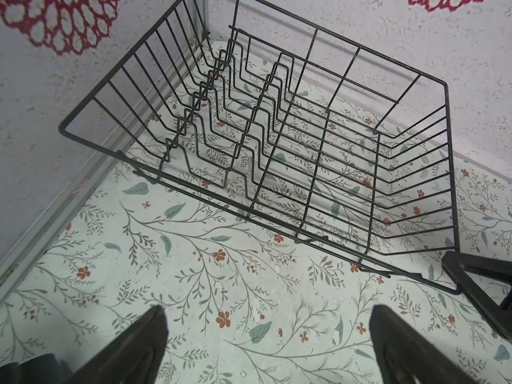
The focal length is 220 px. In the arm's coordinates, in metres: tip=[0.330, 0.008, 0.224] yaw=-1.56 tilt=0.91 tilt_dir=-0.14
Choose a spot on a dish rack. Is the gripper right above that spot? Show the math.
Dish rack: pixel (299, 179)
Going straight down, the gripper lands at: (236, 307)
Gap right in the picture: about 0.098 m
Gap up in the picture: about 0.188 m
Picture right, in the arm's axes = (cos(yaw), sin(yaw)) = (cos(-1.56), sin(-1.56)) = (0.011, -1.000)
Picture up, in the arm's axes = (-sin(yaw), cos(yaw)) = (1.000, 0.011)
Move = gap right * picture right + gap up * picture up = 0.098 * (0.011, -1.000) + 0.188 * (1.000, 0.011) = (0.189, -0.096) m
Goal = tip + move = (0.330, 0.008) + (0.189, -0.096) = (0.519, -0.088) m
Length of the move = sqrt(0.189^2 + (-0.096)^2) = 0.212 m
Lined up (within 0.02 m)? 0.212 >= 0.02, so no
